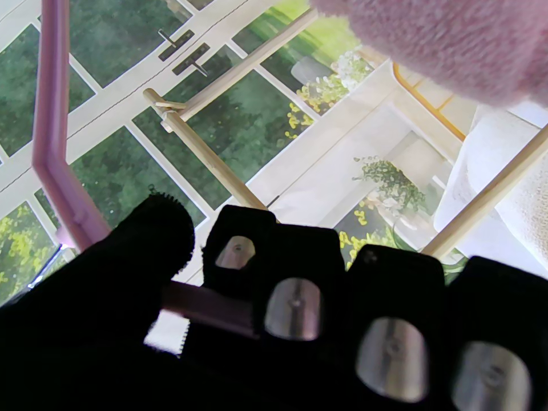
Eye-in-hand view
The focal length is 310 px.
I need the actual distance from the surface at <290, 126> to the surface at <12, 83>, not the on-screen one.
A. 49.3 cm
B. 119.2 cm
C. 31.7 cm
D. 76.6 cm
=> A
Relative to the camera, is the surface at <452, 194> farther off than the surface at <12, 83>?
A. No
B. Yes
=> A
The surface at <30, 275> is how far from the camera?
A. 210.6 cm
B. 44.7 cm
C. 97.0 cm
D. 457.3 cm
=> B
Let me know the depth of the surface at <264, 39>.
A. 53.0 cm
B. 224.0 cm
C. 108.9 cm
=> A
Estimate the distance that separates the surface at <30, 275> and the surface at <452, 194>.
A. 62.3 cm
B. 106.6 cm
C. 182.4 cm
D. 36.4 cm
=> A
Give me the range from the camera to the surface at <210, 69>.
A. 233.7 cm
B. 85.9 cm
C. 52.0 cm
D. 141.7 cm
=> C
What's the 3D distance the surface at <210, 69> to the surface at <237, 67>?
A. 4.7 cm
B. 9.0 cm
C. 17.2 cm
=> C
